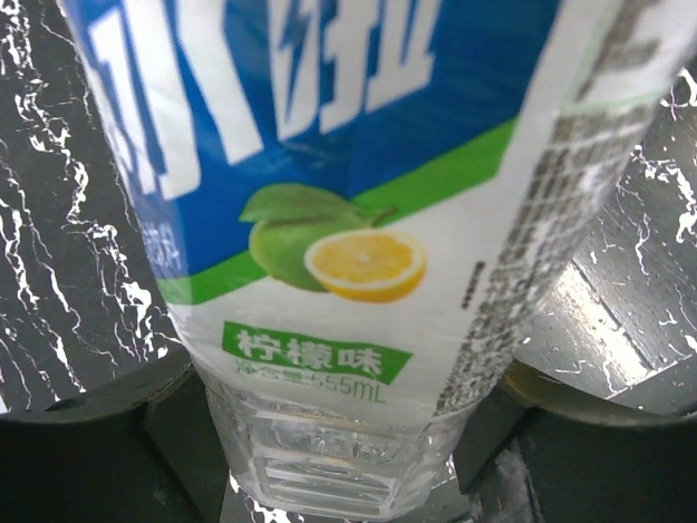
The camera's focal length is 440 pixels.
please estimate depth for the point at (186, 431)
About 8.7 centimeters.

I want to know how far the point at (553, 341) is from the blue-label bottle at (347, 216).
About 31.9 centimeters.

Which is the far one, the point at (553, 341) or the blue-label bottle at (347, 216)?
The point at (553, 341).

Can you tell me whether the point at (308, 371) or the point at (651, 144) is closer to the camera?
The point at (308, 371).

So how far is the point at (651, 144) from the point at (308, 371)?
About 33.4 centimeters.

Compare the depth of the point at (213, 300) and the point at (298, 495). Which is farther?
The point at (298, 495).

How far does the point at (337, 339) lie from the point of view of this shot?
About 6.8 centimeters.

